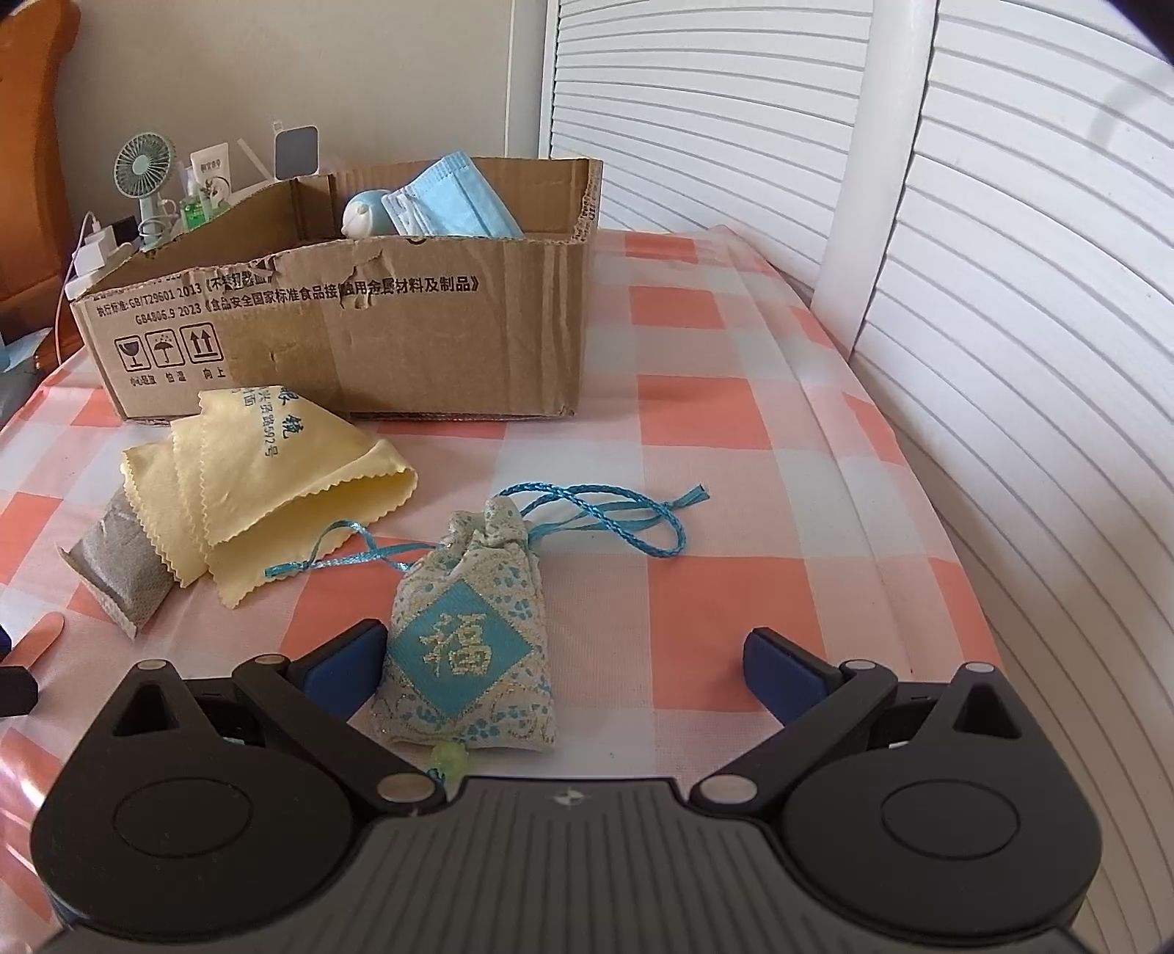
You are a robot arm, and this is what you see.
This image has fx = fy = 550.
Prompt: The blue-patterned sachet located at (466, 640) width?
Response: 4.1 centimeters.

